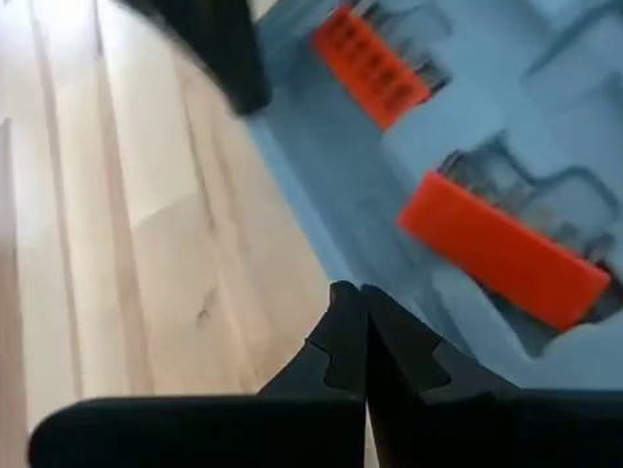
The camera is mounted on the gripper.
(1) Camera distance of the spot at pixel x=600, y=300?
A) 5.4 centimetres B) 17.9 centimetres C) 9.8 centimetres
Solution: C
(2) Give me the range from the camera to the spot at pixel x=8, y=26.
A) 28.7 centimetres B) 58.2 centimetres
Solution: A
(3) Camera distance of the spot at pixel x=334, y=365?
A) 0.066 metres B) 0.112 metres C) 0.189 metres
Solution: A
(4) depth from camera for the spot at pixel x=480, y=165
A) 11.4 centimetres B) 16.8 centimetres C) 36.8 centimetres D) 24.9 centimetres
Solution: A
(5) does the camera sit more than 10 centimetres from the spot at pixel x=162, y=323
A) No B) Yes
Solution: B
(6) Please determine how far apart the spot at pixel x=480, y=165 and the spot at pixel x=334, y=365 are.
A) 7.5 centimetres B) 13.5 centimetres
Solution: A
